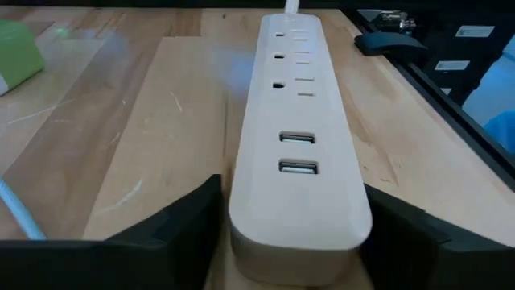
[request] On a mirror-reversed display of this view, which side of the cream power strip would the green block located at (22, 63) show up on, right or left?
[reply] right
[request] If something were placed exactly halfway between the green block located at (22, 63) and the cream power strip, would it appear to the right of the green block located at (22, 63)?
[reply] yes
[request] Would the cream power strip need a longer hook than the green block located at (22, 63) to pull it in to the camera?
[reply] no
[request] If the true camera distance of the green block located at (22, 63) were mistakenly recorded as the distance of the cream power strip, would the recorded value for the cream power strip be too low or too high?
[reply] too high
